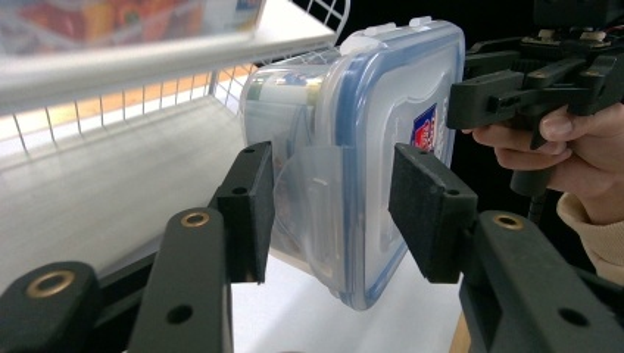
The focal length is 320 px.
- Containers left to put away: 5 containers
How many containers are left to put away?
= 5 containers
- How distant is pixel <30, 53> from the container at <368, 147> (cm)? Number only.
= 15
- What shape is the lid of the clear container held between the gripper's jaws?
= The lid is a rectangle with rounded corners.
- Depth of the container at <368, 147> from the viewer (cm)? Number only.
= 11
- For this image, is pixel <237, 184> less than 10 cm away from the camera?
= Yes
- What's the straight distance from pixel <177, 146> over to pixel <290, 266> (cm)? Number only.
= 20
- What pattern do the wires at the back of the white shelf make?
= A grid.
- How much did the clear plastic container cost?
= Can't tell from the photo.
